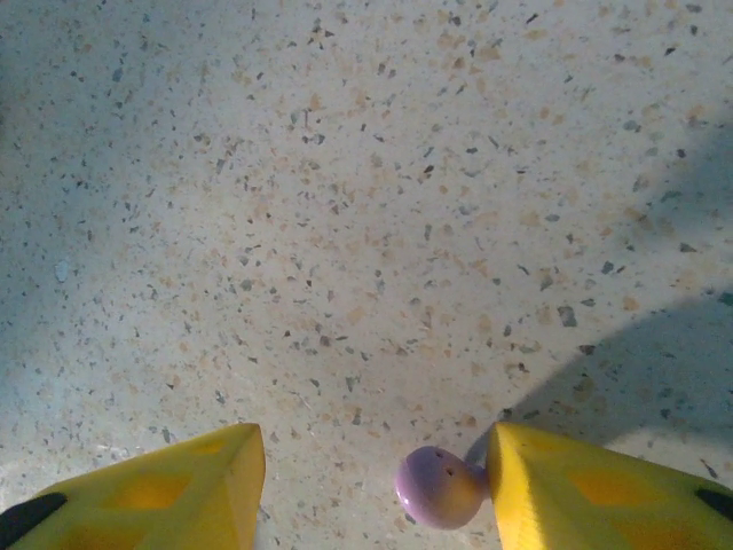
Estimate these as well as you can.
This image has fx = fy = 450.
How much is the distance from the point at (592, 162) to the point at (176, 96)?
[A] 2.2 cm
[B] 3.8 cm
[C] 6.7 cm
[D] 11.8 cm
D
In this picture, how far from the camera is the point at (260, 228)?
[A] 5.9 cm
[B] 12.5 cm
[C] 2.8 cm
B
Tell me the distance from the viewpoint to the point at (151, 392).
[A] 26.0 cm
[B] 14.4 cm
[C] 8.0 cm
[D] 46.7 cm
B
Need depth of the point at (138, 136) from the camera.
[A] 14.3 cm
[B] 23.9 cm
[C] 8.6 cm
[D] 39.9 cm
A
